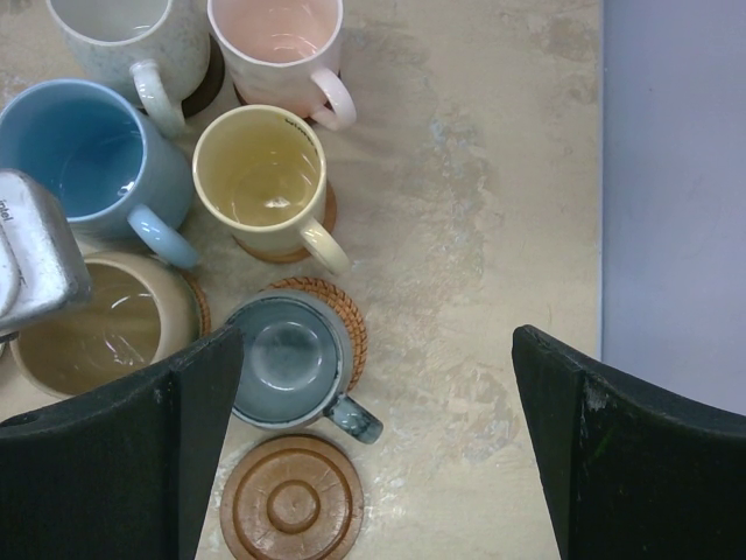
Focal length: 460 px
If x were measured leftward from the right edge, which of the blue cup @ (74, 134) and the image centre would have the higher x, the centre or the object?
The object.

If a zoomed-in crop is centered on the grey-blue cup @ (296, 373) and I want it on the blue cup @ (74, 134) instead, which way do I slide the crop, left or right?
Left.

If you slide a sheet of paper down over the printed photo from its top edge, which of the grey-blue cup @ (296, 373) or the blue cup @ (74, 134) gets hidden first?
The blue cup.

